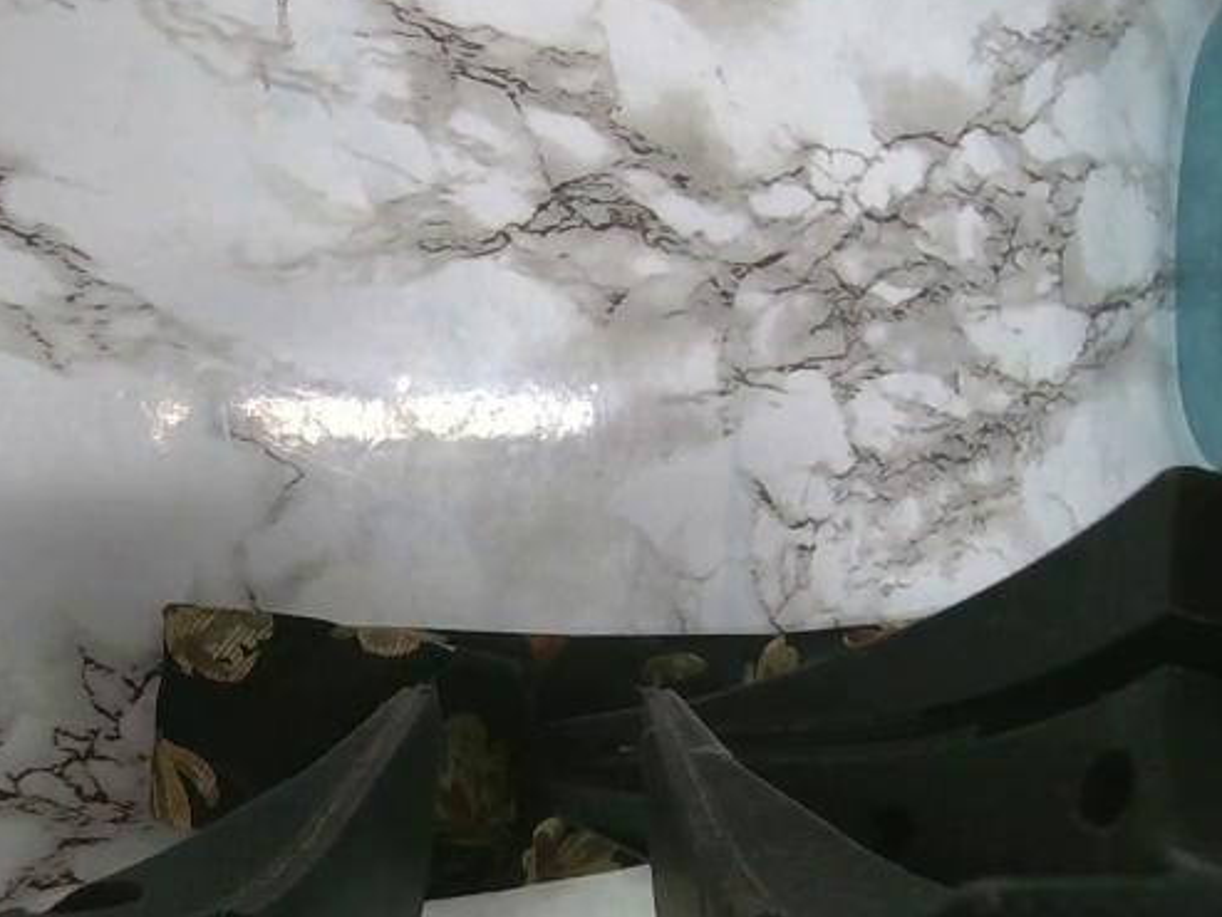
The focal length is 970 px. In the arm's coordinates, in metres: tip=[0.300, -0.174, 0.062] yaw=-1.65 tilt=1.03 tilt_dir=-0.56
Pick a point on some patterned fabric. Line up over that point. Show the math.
Patterned fabric: pixel (263, 690)
Spot straight below the gripper: (413, 691)
Gap right in the image ≈ -0.028 m
Gap up in the image ≈ 0.002 m
Image right, in the arm's axes = (cos(yaw), sin(yaw)) = (cos(-1.65), sin(-1.65)) = (-0.079, -0.997)
Image up, in the arm's axes = (-sin(yaw), cos(yaw)) = (0.997, -0.079)
Move = gap right * image right + gap up * image up = -0.028 * (-0.079, -0.997) + 0.002 * (0.997, -0.079) = (0.004, 0.028) m
New position = tip + move = (0.300, -0.174) + (0.004, 0.028) = (0.304, -0.146) m
Distance to move = sqrt(0.004^2 + 0.028^2) = 0.028 m
Lined up to begin with (within 0.02 m)? 0.028 >= 0.02, so no
